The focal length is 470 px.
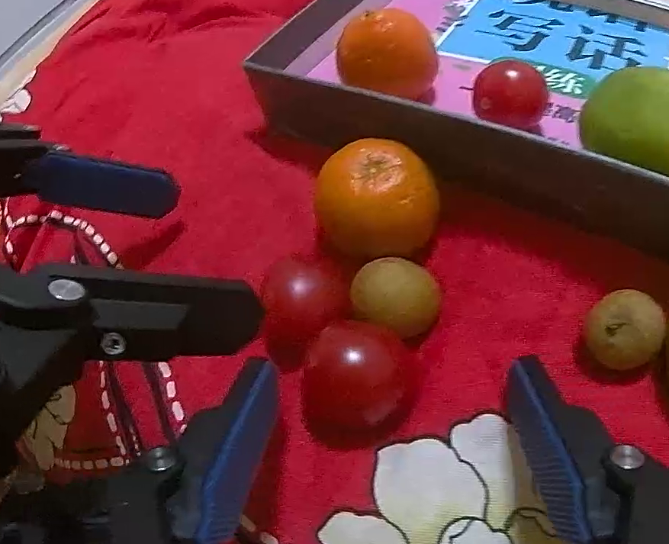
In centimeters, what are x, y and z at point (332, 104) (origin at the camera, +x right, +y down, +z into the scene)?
(-0.2, -6.0, 16.1)

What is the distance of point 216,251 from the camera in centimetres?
17.3

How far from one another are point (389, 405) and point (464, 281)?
1.89 inches

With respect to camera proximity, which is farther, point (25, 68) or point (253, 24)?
point (25, 68)

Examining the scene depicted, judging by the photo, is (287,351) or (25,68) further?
(25,68)

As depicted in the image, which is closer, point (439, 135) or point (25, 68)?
point (439, 135)

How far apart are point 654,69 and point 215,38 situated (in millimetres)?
264

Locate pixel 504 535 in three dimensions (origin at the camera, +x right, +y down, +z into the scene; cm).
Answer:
(4.1, 6.8, 10.0)

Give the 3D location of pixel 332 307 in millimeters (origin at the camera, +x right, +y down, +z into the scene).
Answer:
(-1, 10, 139)

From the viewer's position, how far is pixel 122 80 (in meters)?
0.27

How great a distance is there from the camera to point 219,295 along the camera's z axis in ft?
0.33

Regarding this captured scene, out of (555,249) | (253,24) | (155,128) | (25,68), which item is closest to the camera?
(555,249)

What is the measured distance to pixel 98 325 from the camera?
0.08m

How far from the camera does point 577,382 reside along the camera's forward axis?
0.382 feet

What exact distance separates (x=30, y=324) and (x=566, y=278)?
0.14 m

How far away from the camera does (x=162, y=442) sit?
14.4cm

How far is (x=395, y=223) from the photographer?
137 mm

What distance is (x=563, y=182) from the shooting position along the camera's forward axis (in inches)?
4.93

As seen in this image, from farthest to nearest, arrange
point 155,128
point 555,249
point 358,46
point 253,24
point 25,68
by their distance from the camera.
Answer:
point 25,68 → point 253,24 → point 155,128 → point 358,46 → point 555,249

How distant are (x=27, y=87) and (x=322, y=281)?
0.32m

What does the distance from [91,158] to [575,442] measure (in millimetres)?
166

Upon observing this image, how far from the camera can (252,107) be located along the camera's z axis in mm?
210

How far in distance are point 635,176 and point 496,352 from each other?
64mm
